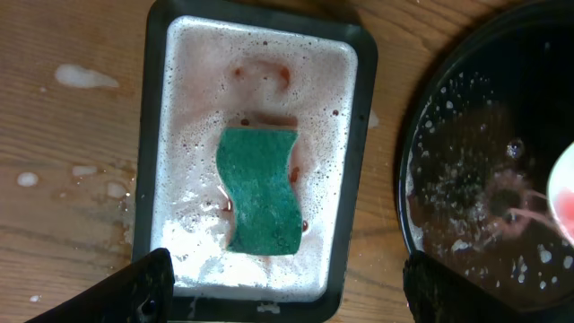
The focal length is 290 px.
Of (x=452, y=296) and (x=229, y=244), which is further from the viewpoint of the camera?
(x=229, y=244)

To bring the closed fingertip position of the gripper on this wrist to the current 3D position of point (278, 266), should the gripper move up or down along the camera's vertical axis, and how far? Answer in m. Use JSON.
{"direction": "down", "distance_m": 0.070}

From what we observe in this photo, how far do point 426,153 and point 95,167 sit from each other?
32.0cm

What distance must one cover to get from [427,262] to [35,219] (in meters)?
0.324

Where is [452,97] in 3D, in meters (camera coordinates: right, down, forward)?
(0.166, -0.066, 0.296)

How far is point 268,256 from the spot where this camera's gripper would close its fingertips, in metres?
0.200

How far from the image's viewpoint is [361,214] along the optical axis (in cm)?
30.6

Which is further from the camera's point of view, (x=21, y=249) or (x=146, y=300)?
(x=21, y=249)

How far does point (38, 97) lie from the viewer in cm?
24.9

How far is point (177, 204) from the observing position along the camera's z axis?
0.877 feet

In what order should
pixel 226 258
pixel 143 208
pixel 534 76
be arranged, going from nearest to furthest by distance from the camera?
pixel 143 208, pixel 226 258, pixel 534 76

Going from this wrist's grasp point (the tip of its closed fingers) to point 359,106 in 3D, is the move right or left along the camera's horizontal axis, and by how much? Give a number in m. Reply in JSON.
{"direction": "right", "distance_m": 0.066}

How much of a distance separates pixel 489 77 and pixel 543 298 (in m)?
0.271

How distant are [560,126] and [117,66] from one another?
1.498 feet

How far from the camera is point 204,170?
0.879 ft

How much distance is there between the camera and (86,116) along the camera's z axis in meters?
0.257

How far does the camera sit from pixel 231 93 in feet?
0.868

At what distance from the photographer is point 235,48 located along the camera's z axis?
0.259 m

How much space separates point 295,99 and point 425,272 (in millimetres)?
213

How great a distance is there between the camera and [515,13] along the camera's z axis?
0.285 m

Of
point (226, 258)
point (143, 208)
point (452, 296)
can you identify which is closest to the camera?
point (452, 296)

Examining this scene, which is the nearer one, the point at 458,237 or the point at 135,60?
the point at 135,60

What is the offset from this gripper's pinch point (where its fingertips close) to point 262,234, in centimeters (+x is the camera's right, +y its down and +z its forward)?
(-2.4, 3.1, 16.5)

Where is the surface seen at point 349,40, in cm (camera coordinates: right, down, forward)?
(5.4, -11.0, 26.3)

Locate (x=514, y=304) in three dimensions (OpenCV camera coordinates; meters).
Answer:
(0.263, 0.167, 0.338)

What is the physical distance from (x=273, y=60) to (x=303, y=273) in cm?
20.8

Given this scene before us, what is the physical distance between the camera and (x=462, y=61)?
29.0cm
